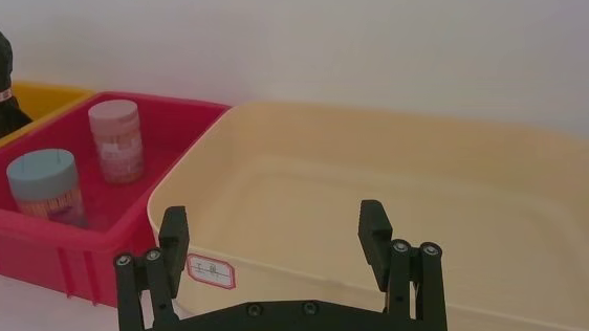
approx. length of the pink-lidded jar at pixel [114, 117] (cm): 8.7
the pink-lidded jar at pixel [114, 117] measured width (cm): 4.5
distance from the pink-lidded jar at pixel [114, 117] to the small jar at pixel [42, 177] (cm): 11.6
